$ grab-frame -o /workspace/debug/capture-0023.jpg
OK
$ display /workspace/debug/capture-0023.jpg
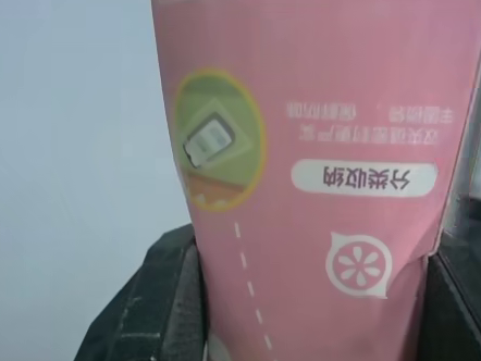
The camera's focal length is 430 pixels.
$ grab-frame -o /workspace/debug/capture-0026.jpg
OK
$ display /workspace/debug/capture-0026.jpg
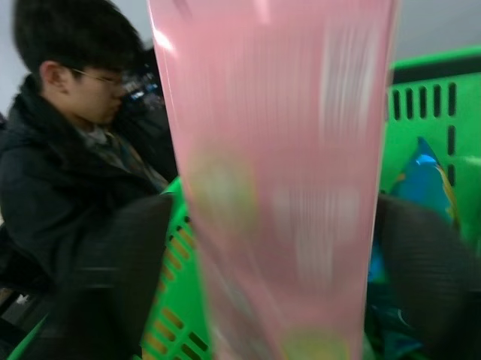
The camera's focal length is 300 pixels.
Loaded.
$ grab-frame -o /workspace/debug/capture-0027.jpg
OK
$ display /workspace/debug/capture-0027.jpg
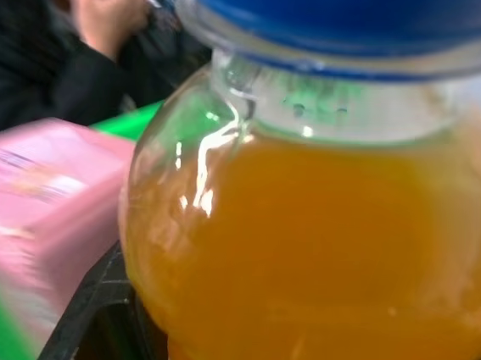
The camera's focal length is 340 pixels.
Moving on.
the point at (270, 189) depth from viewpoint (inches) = 2.5
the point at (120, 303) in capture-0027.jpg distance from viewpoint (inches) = 2.5
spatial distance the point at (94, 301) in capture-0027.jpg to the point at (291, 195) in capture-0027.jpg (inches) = 1.7
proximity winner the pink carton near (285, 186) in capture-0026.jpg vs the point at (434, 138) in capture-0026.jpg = pink carton near (285, 186) in capture-0026.jpg
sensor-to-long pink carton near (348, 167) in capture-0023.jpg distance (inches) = 2.6
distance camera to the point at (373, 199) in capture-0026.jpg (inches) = 3.0
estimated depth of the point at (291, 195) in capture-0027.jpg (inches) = 2.4
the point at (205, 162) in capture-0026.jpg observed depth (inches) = 3.2
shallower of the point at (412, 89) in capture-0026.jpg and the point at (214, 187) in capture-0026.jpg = point at (214, 187) in capture-0026.jpg
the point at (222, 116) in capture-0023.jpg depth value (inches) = 2.8
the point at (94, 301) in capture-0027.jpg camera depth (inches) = 2.6
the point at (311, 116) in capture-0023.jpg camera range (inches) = 2.6
